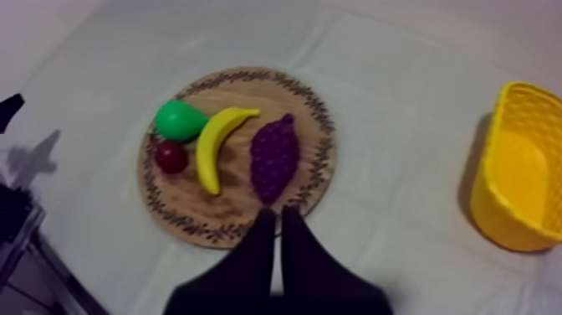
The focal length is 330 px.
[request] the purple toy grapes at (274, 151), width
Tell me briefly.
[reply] My estimate is 6.2 cm.
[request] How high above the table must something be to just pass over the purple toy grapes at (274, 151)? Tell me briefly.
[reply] It reaches 5.2 cm.
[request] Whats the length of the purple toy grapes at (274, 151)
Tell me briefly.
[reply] About 10.1 cm.
